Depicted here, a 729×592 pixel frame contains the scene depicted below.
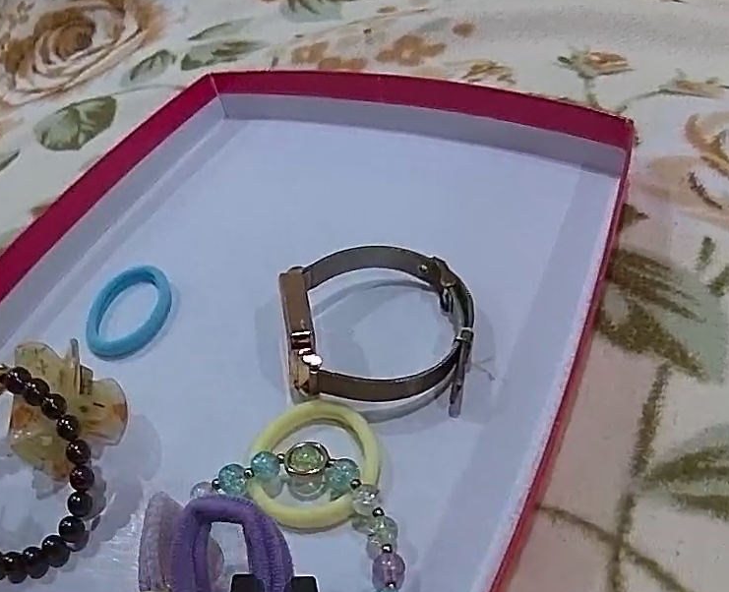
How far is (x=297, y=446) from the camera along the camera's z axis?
0.16 metres

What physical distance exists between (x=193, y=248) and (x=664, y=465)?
0.19 meters

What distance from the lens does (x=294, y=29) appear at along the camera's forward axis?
0.40m

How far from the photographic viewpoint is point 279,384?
7.23 inches

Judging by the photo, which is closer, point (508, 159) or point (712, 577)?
point (712, 577)

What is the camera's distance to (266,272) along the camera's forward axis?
0.22 m

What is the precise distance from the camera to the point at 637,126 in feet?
0.83

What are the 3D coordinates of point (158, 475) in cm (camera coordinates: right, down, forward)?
(-6.0, 5.2, 16.6)

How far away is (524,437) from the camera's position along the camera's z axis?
0.16 meters

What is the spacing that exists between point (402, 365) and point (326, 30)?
271 millimetres

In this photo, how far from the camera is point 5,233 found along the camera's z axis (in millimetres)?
284

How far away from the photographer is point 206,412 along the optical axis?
0.18 metres

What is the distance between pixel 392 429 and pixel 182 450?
6.3 centimetres

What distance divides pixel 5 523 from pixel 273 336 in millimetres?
108

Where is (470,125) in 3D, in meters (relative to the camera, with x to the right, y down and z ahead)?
(0.048, -0.077, 0.262)

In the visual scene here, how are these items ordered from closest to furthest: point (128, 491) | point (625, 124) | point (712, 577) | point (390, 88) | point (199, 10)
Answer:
point (712, 577) → point (128, 491) → point (625, 124) → point (390, 88) → point (199, 10)

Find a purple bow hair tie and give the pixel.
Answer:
(223, 559)

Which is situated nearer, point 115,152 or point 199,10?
point 115,152
